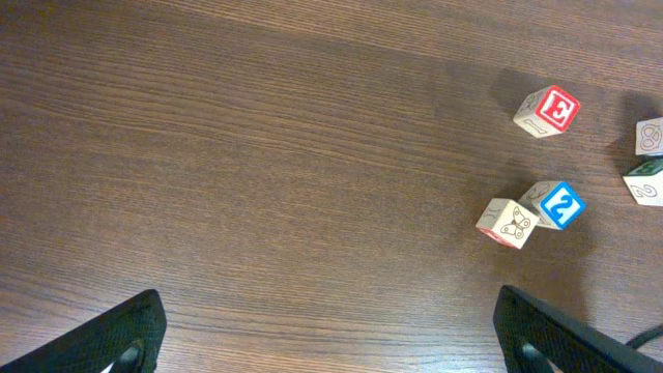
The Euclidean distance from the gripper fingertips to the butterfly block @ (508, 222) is 8.9 inches.
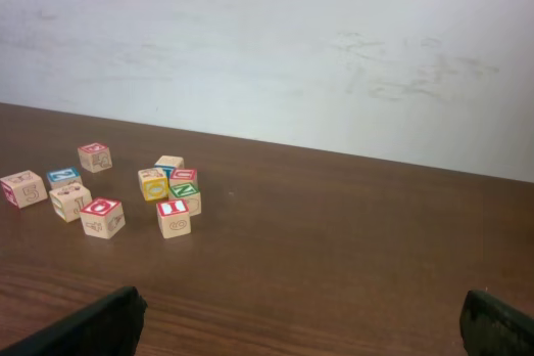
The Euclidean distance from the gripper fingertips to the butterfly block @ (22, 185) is 16.8 inches.
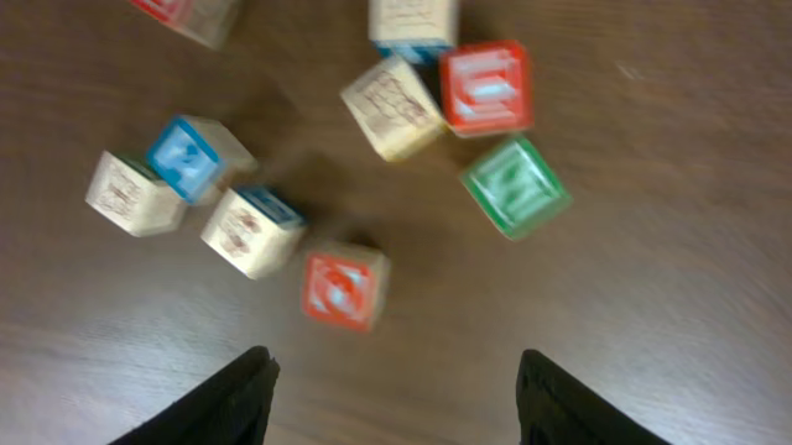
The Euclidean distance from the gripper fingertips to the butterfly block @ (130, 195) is 6.8 inches.
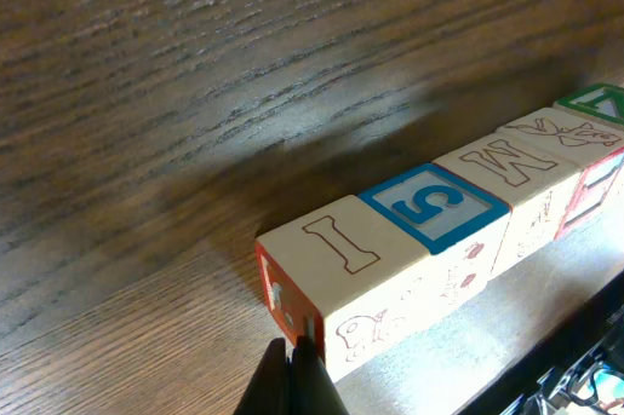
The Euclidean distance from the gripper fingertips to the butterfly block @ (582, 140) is 4.4 inches.
